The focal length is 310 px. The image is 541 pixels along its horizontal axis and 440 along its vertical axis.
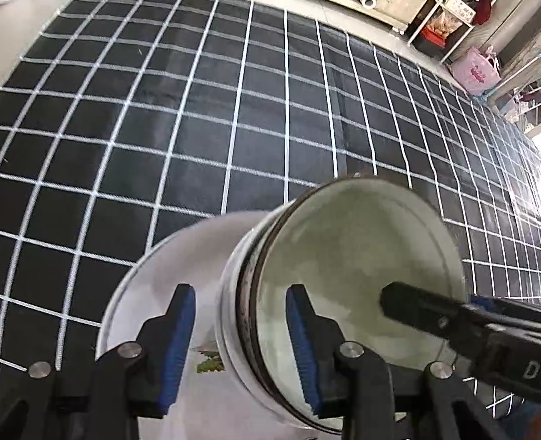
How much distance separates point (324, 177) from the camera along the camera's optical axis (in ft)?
0.921

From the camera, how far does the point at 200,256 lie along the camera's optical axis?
17.1 centimetres

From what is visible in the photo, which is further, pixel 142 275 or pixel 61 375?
pixel 142 275

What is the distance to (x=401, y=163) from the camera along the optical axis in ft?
1.082

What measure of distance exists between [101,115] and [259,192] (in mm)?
154

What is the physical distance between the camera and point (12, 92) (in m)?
0.201

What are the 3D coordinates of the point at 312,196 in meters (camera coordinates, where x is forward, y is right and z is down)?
(0.113, 0.016, -0.009)

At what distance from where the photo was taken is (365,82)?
37.0 centimetres

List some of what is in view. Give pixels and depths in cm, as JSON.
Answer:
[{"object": "white plate", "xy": [154, 306], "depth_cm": 15.2}, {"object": "checked table", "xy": [184, 100], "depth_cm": 26.1}, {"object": "bowl", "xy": [339, 301], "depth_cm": 13.6}]

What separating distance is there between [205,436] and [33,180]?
222 mm

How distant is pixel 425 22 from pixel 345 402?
6.255 ft

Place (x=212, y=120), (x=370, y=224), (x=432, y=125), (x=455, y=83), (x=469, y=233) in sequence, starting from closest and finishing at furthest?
(x=370, y=224), (x=212, y=120), (x=469, y=233), (x=432, y=125), (x=455, y=83)

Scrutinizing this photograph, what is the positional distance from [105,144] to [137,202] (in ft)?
0.199

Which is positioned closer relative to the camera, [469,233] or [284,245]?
[284,245]

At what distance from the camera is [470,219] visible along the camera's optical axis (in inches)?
13.60

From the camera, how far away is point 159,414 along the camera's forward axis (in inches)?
2.48

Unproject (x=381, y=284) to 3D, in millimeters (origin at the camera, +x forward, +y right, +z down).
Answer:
(139, 54, 31)

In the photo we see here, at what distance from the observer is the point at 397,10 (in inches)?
52.48
